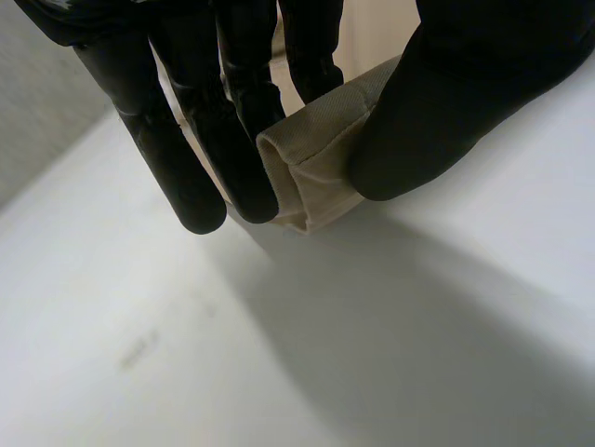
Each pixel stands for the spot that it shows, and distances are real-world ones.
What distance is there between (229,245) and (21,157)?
594mm

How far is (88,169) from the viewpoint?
48.8cm

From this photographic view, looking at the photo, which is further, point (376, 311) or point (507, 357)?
point (376, 311)

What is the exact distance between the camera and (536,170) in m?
0.155

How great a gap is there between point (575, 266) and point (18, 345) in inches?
13.99

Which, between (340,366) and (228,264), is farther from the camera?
(228,264)

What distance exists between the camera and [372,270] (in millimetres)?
159

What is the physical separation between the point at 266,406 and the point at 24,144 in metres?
0.677

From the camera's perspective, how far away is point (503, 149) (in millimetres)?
167

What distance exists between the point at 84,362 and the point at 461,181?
238 mm

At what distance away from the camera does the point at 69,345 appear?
24.1 centimetres

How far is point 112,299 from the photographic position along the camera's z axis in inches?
9.80

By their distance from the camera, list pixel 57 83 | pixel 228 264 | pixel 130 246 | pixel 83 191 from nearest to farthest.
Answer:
1. pixel 228 264
2. pixel 130 246
3. pixel 83 191
4. pixel 57 83

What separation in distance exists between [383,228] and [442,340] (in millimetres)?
57

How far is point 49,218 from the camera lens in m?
0.441

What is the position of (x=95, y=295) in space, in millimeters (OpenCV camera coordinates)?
(-148, 50, 264)

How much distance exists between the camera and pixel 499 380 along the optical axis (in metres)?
0.116

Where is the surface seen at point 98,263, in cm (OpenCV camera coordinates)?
(-16.2, 2.9, 29.3)

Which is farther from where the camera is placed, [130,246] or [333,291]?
[130,246]

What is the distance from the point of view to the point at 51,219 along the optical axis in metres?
0.434

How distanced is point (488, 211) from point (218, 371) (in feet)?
0.453

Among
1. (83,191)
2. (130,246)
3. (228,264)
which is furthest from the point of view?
(83,191)

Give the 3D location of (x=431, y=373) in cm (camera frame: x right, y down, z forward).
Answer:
(4.6, 5.1, 12.5)
